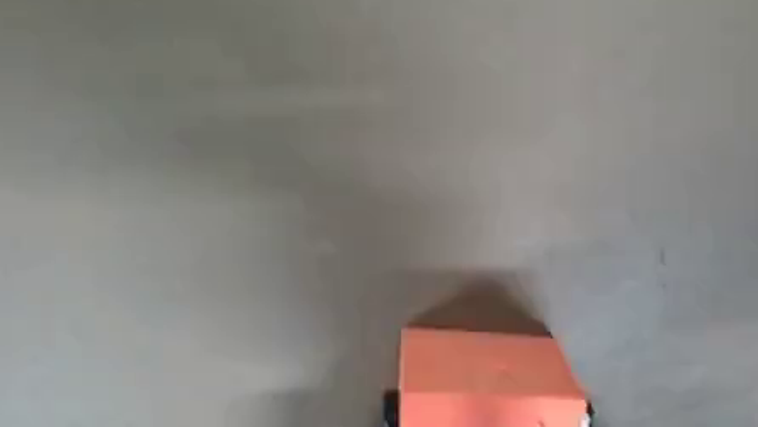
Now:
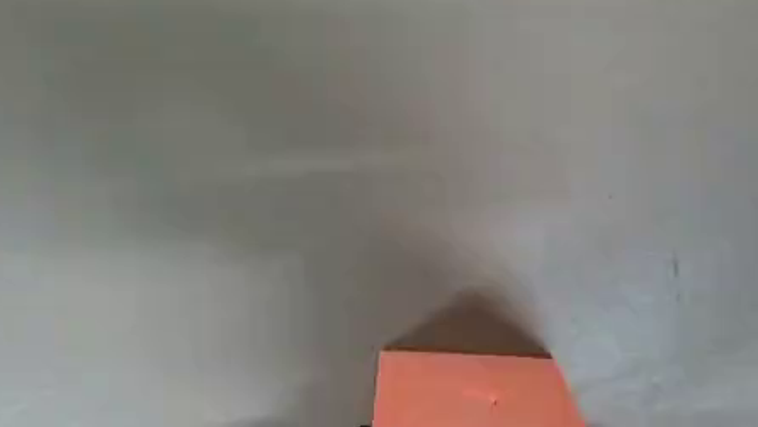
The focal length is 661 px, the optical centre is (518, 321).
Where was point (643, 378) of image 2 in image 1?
[635, 354]
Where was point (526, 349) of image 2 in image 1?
[530, 328]
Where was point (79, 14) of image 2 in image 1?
[145, 26]
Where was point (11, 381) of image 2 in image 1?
[72, 351]
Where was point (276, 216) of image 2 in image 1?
[311, 205]
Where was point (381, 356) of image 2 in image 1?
[403, 332]
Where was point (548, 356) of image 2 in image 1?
[549, 335]
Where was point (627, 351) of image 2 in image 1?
[621, 329]
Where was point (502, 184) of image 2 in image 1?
[511, 179]
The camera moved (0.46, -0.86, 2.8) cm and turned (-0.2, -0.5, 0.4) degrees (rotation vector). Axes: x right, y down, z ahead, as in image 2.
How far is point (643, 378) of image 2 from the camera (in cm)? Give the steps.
Same point in image 1: (635, 354)
Lens distortion: small
Corrected for the turn = (635, 354) rotated by (0.2, 0.5, -0.4) degrees = (641, 351)
Parallax in y = 351 - 378 = -27 px
Pixels from centre = 351 - 321 = 30 px
Depth = (focal length * move down - pixels from centre * move ahead) / parallax = (661 * (-0.86) - 30 * 2.8) / (-27) = (-568.46 - 84) / (-27) = -652.46 / (-27) = 24.2 cm
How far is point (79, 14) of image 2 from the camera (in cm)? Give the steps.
Same point in image 1: (145, 26)
Lens distortion: small
Corrected for the turn = (145, 26) rotated by (0.2, 0.5, -0.4) degrees = (150, 27)
Parallax in x = 150 - 79 = 71 px
Pixels from centre = 150 - 518 = -368 px
Depth = (focal length * move right - pixels from centre * move ahead) / parallax = (661 * 0.46 - (-368) * 2.8) / 71 = (304.06 - (-1030.4)) / 71 = 1334.46 / 71 = 18.8 cm
